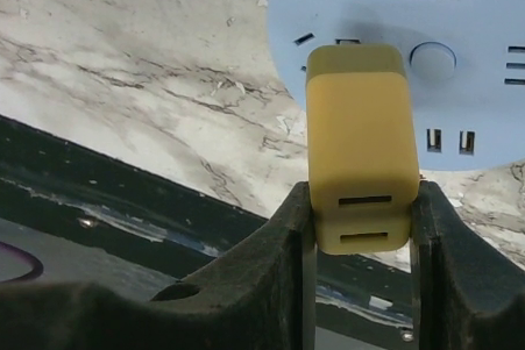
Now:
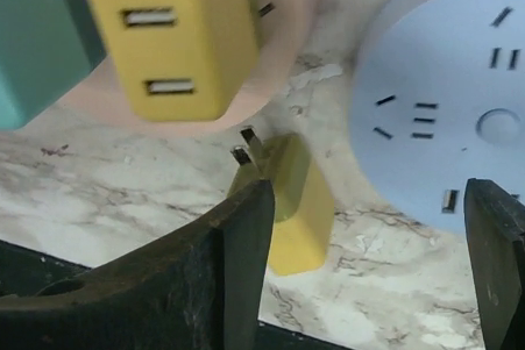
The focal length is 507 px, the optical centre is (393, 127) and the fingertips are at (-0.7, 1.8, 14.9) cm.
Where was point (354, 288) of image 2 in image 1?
[283, 170]
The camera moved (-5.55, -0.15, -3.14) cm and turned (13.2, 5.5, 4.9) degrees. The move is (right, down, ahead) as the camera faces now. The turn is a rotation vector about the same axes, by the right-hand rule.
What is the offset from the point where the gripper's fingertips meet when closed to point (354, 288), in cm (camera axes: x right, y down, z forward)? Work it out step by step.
In image 1: (283, 170)
Lens distortion: small
With the camera's turn undone = (283, 170) rotated by (-13.2, -5.5, -4.9) degrees = (233, 307)
Shift in x = 233 − 354 = -121 px
Pixels from centre = 233 − 393 = -160 px
Depth = (focal length × move right − pixels from centre × move ahead) ÷ shift = (507 × (-5.55) − (-160) × (-3.14)) ÷ (-121) = (-2813.85 − 502.4) ÷ (-121) = -3316.25 ÷ (-121) = 27.4 cm
Right of the camera = (x − centre x) × depth ÷ focal length = (354 − 393) × 27.4 ÷ 507 = -2.1 cm
Down from the camera = (y − centre y) × depth ÷ focal length = (288 − 127) × 27.4 ÷ 507 = 8.7 cm
From the fingertips = (right, down, depth) − fingertips = (-2.1, 8.7, 27.4) − (-0.7, 1.8, 14.9) = (-1.4, 6.9, 12.5) cm
If I closed now, would that point be between the fingertips? no
